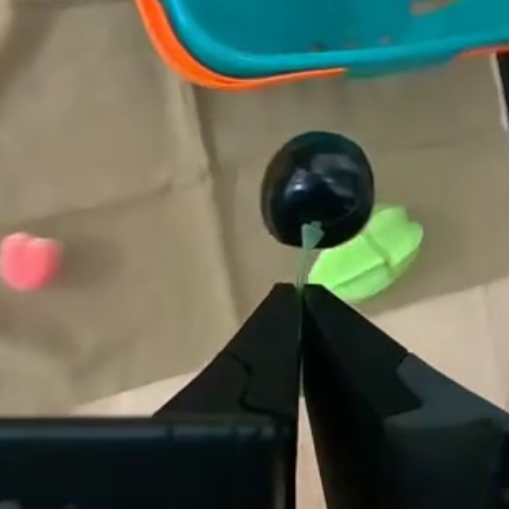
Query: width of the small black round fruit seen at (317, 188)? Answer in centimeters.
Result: 2.3 cm
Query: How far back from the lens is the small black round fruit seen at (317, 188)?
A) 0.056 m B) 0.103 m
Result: B
